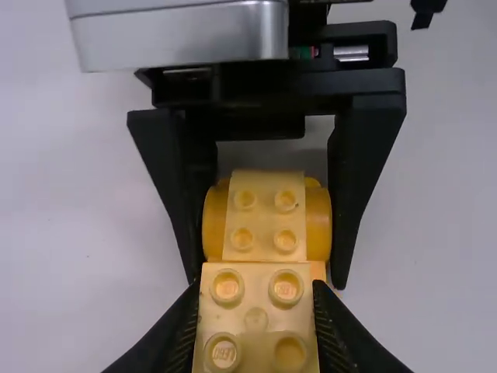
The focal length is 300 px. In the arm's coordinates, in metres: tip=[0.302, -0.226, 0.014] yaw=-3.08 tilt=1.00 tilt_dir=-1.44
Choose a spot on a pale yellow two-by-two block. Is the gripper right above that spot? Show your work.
Pale yellow two-by-two block: at (256, 320)
Going straight down, the gripper lands at: (256, 299)
Gap right in the image ≈ 0.002 m
Gap up in the image ≈ -0.007 m
Image right, in the arm's axes = (cos(yaw), sin(yaw)) = (cos(-3.08), sin(-3.08)) = (-0.998, -0.062)
Image up, in the arm's axes = (-sin(yaw), cos(yaw)) = (0.062, -0.998)
Move = gap right · image right + gap up · image up = 0.002 · (-0.998, -0.062) + (-0.007) · (0.062, -0.998) = (-0.002, 0.007) m
Target = tip + move = (0.302, -0.226) + (-0.002, 0.007) = (0.300, -0.219) m
Length of the move = √((-0.002)² + 0.007²) = 0.007 m
Lined up (within 0.02 m)? 0.007 < 0.02, so yes
